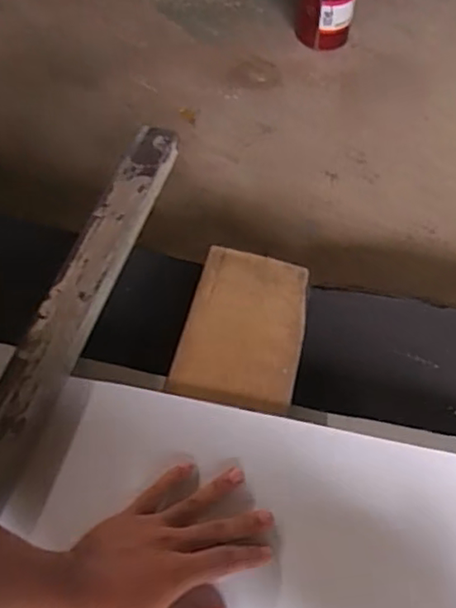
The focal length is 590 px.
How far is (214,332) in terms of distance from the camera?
0.657 meters

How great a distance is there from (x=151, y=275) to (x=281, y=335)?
0.586ft

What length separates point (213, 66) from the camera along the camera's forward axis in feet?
3.552

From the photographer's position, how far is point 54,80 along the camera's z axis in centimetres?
105.5

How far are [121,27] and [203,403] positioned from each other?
0.863 metres

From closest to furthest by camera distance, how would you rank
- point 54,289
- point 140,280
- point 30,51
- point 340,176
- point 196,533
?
point 196,533 < point 54,289 < point 140,280 < point 340,176 < point 30,51

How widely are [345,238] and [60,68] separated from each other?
2.022 feet

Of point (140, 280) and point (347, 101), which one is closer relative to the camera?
point (140, 280)

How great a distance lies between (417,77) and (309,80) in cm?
20.7

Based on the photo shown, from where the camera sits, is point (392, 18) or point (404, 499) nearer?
point (404, 499)

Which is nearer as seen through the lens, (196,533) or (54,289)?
(196,533)

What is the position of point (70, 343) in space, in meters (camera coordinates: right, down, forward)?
(-0.155, 0.037, 0.612)

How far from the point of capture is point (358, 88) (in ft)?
3.469

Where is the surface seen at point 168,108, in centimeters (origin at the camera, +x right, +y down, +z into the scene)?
(-10.7, -34.9, 102.7)

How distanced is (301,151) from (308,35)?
29.0 cm

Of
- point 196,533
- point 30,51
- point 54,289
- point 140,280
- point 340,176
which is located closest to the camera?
point 196,533

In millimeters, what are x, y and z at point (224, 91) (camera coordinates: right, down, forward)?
(-8, -393, 1050)

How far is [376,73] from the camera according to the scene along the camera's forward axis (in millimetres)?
1076

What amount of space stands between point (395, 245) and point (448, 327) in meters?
0.236

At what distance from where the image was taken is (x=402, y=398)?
676 mm

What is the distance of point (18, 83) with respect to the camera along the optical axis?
1.061 meters

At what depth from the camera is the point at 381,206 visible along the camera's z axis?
932 mm

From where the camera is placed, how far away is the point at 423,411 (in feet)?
2.188
